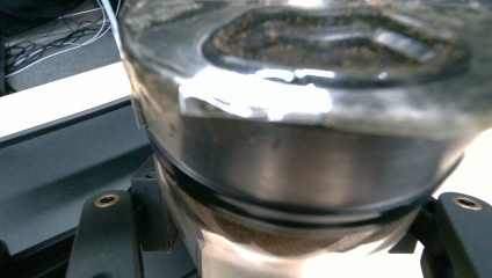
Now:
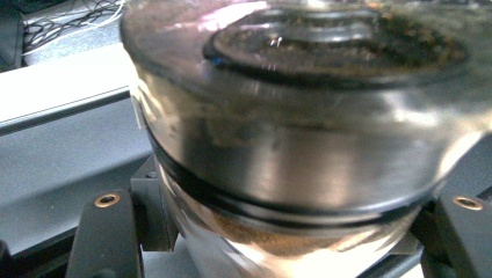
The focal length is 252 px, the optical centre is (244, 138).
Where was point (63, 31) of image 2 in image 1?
[45, 52]
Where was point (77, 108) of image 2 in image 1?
[88, 114]
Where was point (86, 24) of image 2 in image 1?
[68, 44]
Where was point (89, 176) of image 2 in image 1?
[106, 162]
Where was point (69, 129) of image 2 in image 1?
[84, 130]
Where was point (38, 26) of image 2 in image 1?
[20, 47]
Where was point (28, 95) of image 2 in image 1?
[43, 108]
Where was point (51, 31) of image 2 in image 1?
[33, 52]
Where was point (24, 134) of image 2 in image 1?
[49, 136]
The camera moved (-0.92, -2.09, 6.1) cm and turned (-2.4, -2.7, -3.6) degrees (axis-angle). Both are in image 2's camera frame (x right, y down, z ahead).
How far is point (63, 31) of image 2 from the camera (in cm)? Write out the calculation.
Same point in image 1: (45, 52)
Lens distortion: small
Corrected for the turn = (45, 52) rotated by (2.4, 2.7, 3.6) degrees = (67, 31)
Parallax in x = 67 - 63 = 4 px, too small to triangulate
Estimated depth ≈ 196.1 cm
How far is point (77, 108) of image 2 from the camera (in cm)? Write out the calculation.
Same point in image 1: (88, 114)
Lens distortion: small
Corrected for the turn = (88, 114) rotated by (2.4, 2.7, 3.6) degrees = (105, 95)
Parallax in x = 105 - 77 = 28 px
Pixels from centre = 105 - 244 = -139 px
Depth = (focal length * move right - pixels from centre * move ahead) / parallax = (252 * (-0.92) - (-139) * 6.1) / 28 = (-231.84 - (-847.9)) / 28 = 616.06 / 28 = 22.0 cm
